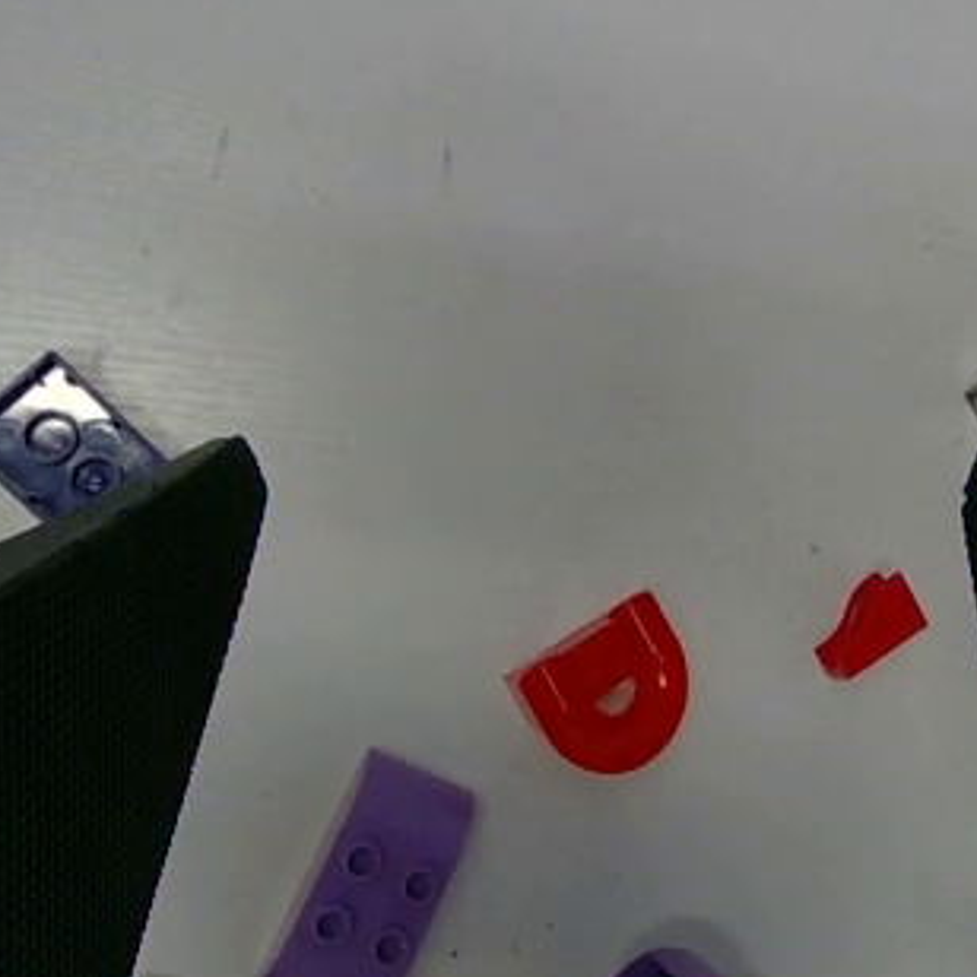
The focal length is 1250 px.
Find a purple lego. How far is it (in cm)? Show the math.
Pixel: (353, 940)
Edges: (318, 866), (430, 918)
Apparent span = sqrt((430 - 318)^2 + (918 - 866)^2) = 123 px
True span ≈ 3.2 cm
Distance = focal length * true span / apparent span = 1250 * 3.2 / 123 = 32.5 cm
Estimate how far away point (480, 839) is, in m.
0.34
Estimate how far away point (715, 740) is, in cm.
36.0
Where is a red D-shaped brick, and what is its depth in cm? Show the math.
Pixel: (607, 727)
Edges: (550, 739), (682, 651)
Apparent span = sqrt((682 - 550)^2 + (739 - 651)^2) = 159 px
True span ≈ 4.5 cm
Distance = focal length * true span / apparent span = 1250 * 4.5 / 159 = 35.4 cm
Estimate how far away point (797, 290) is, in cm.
39.4
